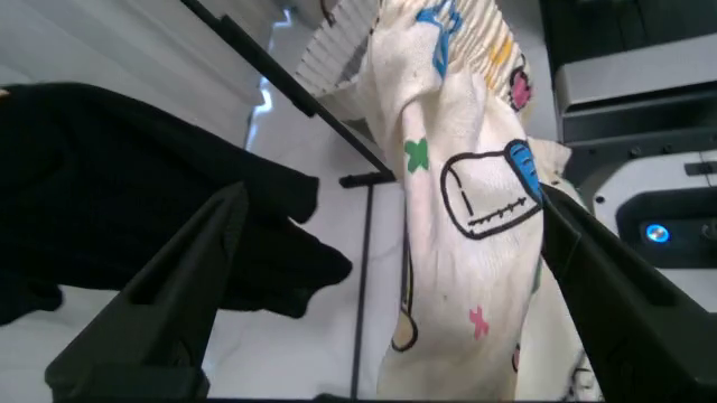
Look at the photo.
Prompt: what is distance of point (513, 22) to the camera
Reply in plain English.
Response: Point (513, 22) sits 124.9 cm from the camera.

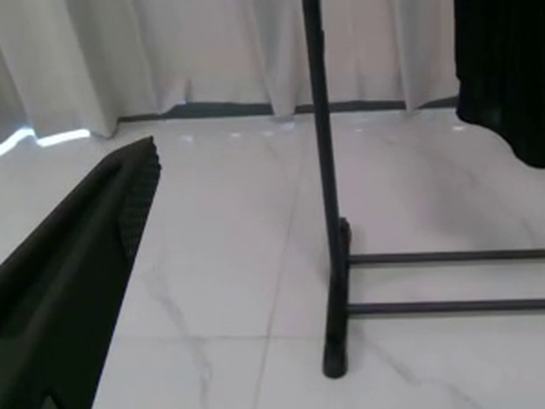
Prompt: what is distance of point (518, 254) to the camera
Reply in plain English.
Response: Point (518, 254) sits 114.4 cm from the camera.

